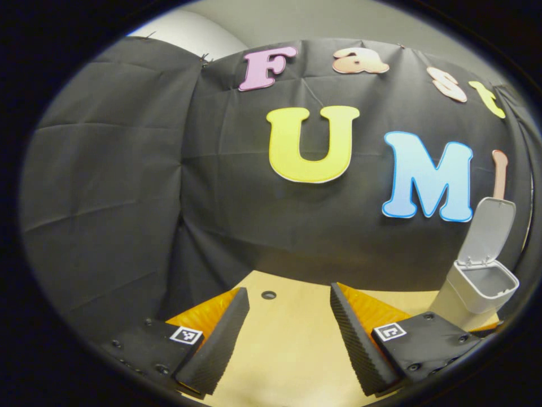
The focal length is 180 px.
> which one is more distant point <227, 141> or point <199, 212>
point <199, 212>
> I'm trying to figure out if point <249, 254> or point <347, 181> is closer to the camera. Which?
point <347, 181>
> Hey, which is nearer the camera, point <393, 165> or point <256, 271>?
point <393, 165>
> Checking: how far is point <208, 92> from my camera right now? Report lengths in inches. Digits only.
32.3
> How much is the distance from point <249, 254> to point <208, 92>? Report lengths in inches. Digits only.
40.9
